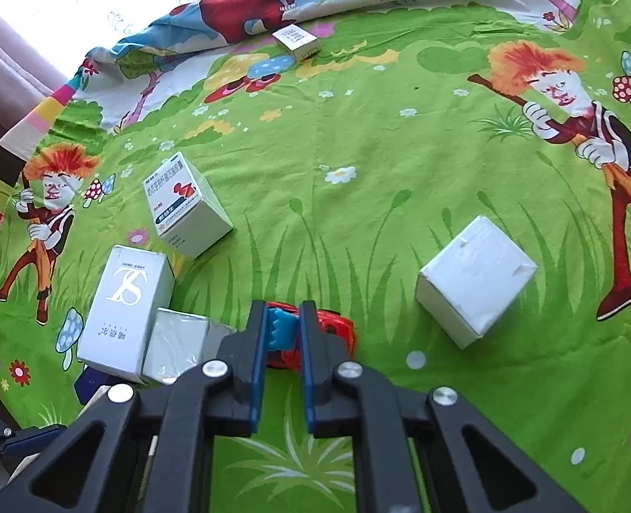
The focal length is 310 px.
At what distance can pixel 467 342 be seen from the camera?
128 millimetres

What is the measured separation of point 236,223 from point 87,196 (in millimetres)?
248

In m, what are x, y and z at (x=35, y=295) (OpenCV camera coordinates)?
(-0.342, 0.059, 0.268)

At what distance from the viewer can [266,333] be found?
0.108m

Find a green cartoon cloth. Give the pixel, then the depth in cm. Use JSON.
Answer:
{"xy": [381, 165], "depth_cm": 19.9}

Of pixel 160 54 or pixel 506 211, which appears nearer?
pixel 506 211

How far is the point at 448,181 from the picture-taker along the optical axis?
180 millimetres

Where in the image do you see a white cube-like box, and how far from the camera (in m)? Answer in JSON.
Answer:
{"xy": [473, 281], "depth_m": 0.121}

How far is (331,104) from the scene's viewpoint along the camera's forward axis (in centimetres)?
23.8

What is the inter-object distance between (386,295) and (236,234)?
0.365 ft

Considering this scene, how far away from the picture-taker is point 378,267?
174 millimetres

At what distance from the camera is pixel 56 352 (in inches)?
8.90

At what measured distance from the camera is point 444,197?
17.7 centimetres

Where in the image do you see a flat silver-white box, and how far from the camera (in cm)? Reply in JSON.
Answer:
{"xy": [178, 344], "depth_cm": 15.4}

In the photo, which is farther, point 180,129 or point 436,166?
point 180,129

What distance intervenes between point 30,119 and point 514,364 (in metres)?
0.617

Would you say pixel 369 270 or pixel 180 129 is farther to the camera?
pixel 180 129

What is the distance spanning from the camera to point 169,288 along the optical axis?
0.646 feet

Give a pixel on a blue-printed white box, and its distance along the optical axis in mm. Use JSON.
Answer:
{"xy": [184, 206], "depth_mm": 185}

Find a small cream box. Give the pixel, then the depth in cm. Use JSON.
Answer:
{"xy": [296, 41], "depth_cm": 27.3}

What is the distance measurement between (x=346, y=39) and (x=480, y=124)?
0.608 feet

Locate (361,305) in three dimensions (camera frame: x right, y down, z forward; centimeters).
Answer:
(2.5, 2.7, 16.9)
